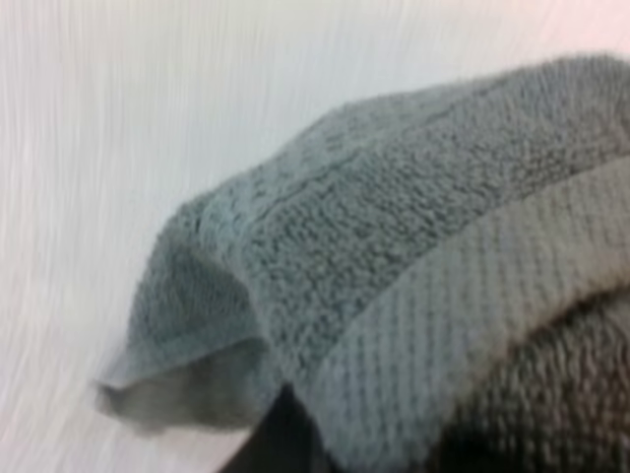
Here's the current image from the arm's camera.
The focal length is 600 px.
(1) Range to the spot at pixel (266, 24) in cm? A rough figure will do. Format: JSON
Solution: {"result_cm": 31}
(2) Depth reading at the spot at pixel (32, 168) in cm? A rough figure will do. Format: JSON
Solution: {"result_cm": 33}
(3) How far is the spot at pixel (214, 457) from where the picture was taken in cm? A rough figure will do. Format: JSON
Solution: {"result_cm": 29}
(4) How far from the camera would you say the spot at pixel (70, 141) is in cm? A rough figure will do. Format: JSON
Solution: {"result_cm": 33}
(5) Estimate the true distance between the spot at pixel (82, 195) and the spot at pixel (6, 35). (Unit: cm) A rough figure will do. Format: JSON
Solution: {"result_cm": 11}
(6) What's the range from the camera to the spot at pixel (82, 195) in cm? A rough figure will do. Format: JSON
Solution: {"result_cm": 32}
(7) how far away is the spot at pixel (6, 35) from the camera in this shot
(Unit: cm) A rough figure will do. Format: JSON
Solution: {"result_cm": 35}
(8) Guess how far the spot at pixel (172, 69) is from the lens. (Unit: cm) A rough figure will do. Format: JSON
Solution: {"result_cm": 32}
